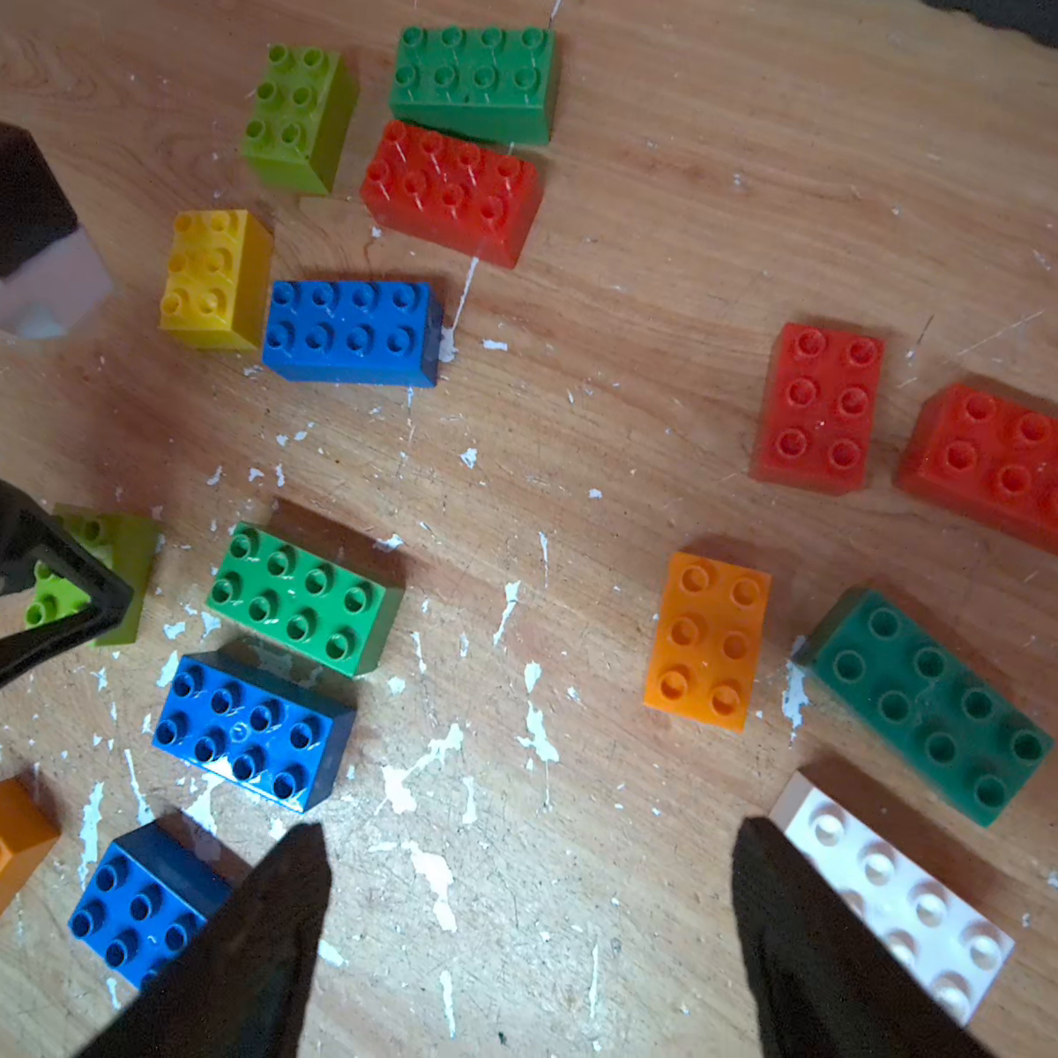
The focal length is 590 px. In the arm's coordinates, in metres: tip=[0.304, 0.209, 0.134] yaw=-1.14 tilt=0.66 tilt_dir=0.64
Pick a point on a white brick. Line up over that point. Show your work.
White brick: pixel (897, 888)
Where the gripper would land: (591, 734)
Error right in the picture ≈ 0.090 m
Error up in the picture ≈ -0.035 m
Picture right, in the arm's axes = (cos(yaw), sin(yaw)) = (cos(-1.14), sin(-1.14)) = (0.418, -0.909)
Picture up, in the arm's axes = (-sin(yaw), cos(yaw)) = (0.909, 0.418)
Move = error right · picture right + error up · picture up = 0.090 · (0.418, -0.909) + (-0.035) · (0.909, 0.418) = (0.006, -0.096) m
Goal = tip + move = (0.304, 0.209) + (0.006, -0.096) = (0.310, 0.113) m
Length of the move = √(0.006² + (-0.096)²) = 0.096 m
Lined up before the move (within 0.02 m)? 0.096 ≥ 0.02, so no
